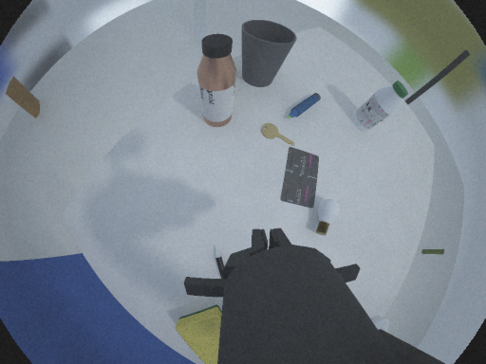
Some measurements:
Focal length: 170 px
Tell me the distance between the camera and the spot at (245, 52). 21.3 centimeters
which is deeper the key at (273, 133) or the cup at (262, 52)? the key
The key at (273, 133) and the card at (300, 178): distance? 8.0 centimeters
